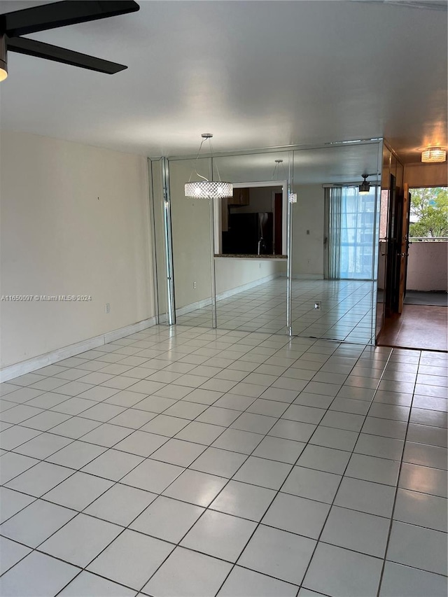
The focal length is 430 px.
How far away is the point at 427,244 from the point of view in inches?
331

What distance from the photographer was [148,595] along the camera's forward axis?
64.3 inches

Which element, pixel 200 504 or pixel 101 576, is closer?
pixel 101 576

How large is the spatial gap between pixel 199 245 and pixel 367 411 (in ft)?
11.5

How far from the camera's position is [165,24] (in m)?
1.82

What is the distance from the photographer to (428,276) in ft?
27.9

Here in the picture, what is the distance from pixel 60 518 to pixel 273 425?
4.72 feet

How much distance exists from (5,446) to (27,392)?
0.92 meters

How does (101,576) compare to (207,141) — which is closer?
(101,576)

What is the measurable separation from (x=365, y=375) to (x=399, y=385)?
1.10ft

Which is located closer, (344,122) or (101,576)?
(101,576)

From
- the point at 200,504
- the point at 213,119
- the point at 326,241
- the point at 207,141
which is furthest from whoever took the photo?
the point at 326,241

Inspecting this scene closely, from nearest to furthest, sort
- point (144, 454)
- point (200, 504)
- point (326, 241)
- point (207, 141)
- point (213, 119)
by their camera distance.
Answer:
1. point (200, 504)
2. point (144, 454)
3. point (213, 119)
4. point (207, 141)
5. point (326, 241)

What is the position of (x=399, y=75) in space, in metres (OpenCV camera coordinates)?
(1.02, -1.29, 2.52)

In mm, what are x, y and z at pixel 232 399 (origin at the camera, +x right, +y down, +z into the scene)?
(68, 791, 3385)

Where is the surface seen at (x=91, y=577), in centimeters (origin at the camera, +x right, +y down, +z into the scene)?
(-53, 111, 172)

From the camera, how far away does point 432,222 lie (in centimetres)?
877

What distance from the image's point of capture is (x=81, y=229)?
4.63m

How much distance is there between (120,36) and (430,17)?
1.32m

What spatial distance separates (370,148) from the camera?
15.5 ft

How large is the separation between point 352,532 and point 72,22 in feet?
7.58

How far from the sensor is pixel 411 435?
9.14 feet

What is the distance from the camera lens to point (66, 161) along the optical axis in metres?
4.38
